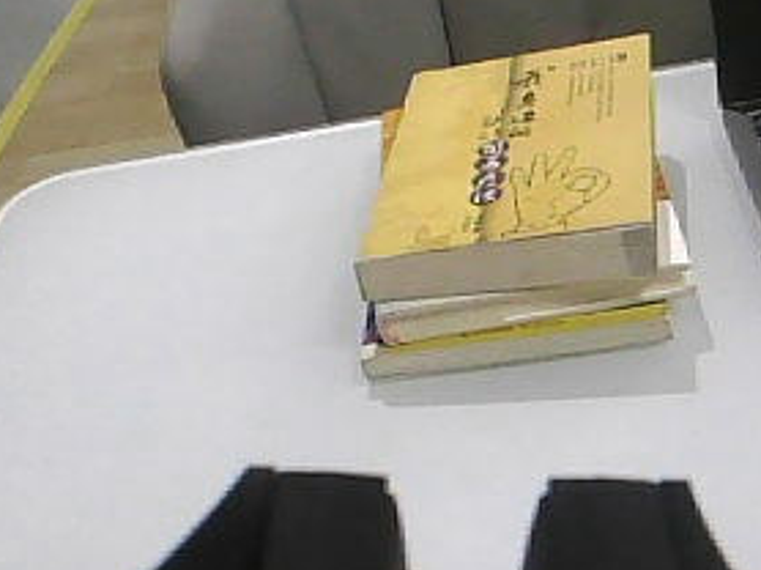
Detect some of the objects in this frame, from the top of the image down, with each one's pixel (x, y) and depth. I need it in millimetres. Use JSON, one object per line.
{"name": "yellow book", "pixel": [532, 168], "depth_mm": 686}
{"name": "yellow book", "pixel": [647, 321], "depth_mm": 646}

